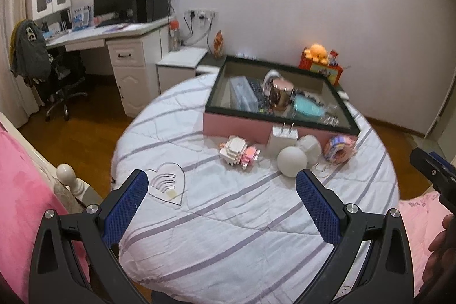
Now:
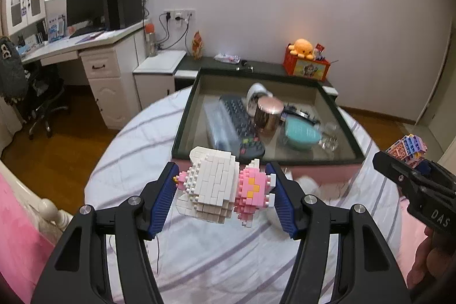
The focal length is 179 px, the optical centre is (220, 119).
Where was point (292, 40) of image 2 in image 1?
[308, 45]
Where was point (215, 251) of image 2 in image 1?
[233, 188]
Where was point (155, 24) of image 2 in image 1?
[179, 21]
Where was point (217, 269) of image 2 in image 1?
[233, 204]
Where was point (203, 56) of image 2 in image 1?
[224, 54]
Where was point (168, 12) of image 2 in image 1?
[192, 11]
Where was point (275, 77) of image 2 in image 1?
[289, 68]
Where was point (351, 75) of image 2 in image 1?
[363, 83]
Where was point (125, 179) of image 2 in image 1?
[160, 131]
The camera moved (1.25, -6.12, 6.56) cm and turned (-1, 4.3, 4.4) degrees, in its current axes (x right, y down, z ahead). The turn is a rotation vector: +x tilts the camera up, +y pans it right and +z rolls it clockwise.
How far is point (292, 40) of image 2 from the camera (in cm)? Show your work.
In image 1: (308, 45)
Lens distortion: too large to triangulate
Depth ≈ 124.4 cm
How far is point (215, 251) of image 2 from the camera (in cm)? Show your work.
In image 1: (233, 188)
Lens distortion: too large to triangulate
Depth ≈ 16.0 cm
